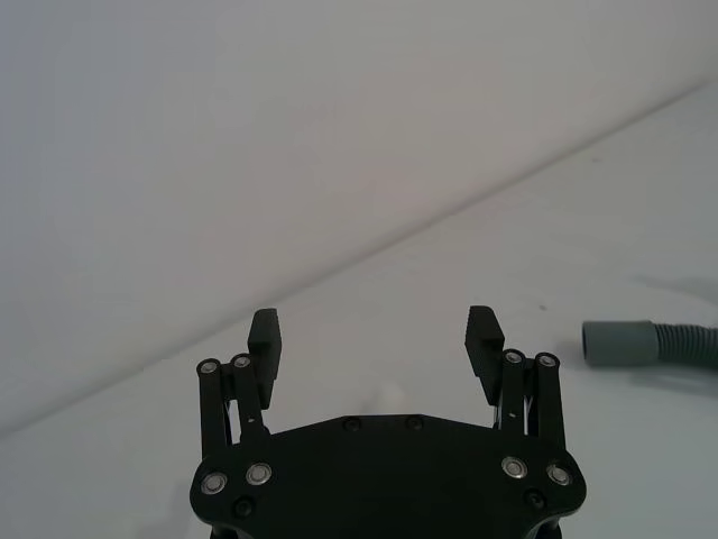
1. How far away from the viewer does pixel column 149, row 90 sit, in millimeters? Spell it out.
Two hundred eighty-five millimetres.
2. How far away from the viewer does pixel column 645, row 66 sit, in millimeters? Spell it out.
Five hundred ninety-eight millimetres.
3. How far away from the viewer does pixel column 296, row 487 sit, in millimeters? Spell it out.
Ninety-five millimetres.
